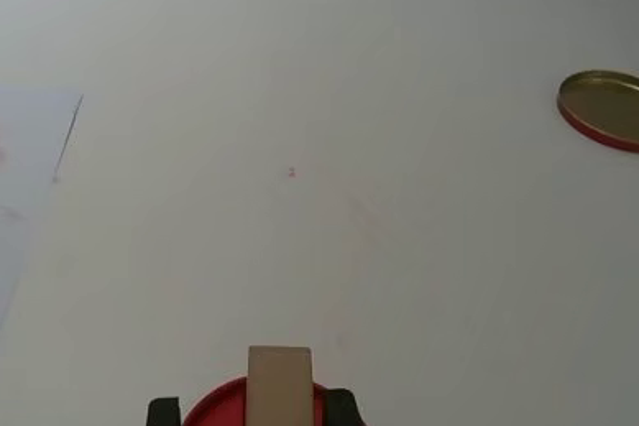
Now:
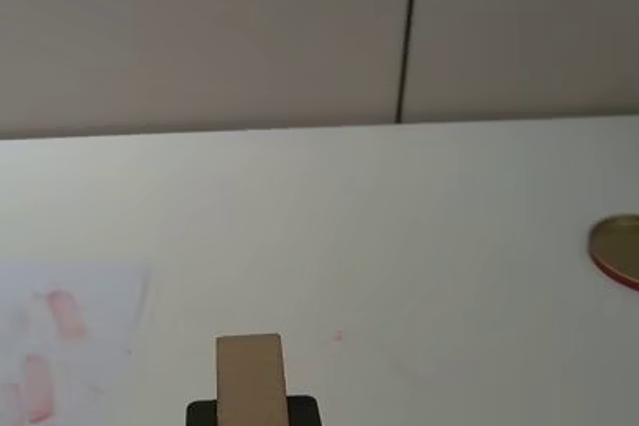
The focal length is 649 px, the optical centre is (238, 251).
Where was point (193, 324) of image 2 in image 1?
[128, 154]
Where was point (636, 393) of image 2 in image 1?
[598, 241]
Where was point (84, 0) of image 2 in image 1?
out of view
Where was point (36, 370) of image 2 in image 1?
out of view
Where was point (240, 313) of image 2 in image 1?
[182, 145]
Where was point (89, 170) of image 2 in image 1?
out of view
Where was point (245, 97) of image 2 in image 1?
out of view
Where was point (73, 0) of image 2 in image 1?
out of view
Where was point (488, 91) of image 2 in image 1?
out of view
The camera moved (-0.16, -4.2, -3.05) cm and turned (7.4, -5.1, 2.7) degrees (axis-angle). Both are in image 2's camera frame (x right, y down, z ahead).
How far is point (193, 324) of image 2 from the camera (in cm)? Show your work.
Same point in image 1: (128, 154)
Lens distortion: small
Without the rotation = (128, 154) rotated by (-7.4, 5.1, -2.7) degrees = (185, 243)
Disparity in y = 243 - 324 = -81 px
Pixels from centre = 243 - 251 = -8 px
Depth = (focal length · move down - pixels from centre · move ahead) / disparity = (649 · (-4.2) - (-8) · (-3.05)) / (-81) = (-2725.8 - 24.4) / (-81) = -2750.2 / (-81) = 34.0 cm
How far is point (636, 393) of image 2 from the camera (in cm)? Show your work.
Same point in image 1: (598, 241)
Lens distortion: small
Without the rotation = (598, 241) rotated by (-7.4, 5.1, -2.7) degrees = (681, 307)
Disparity in y = 307 - 393 = -86 px
Pixels from centre = 307 - 251 = 56 px
Depth = (focal length · move down - pixels from centre · move ahead) / disparity = (649 · (-4.2) - 56 · (-3.05)) / (-86) = (-2725.8 - (-170.8)) / (-86) = -2555 / (-86) = 29.7 cm
